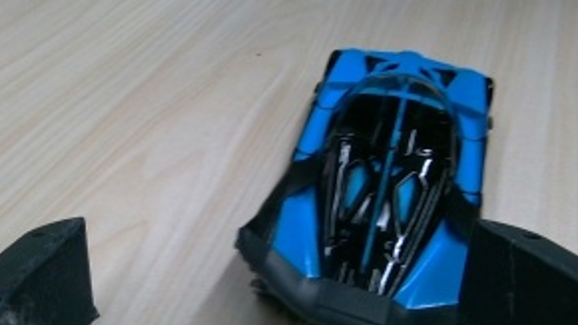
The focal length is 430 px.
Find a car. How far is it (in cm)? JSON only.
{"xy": [353, 244], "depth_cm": 11.8}
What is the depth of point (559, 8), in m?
0.247
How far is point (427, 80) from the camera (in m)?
0.141
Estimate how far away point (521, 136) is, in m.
0.185
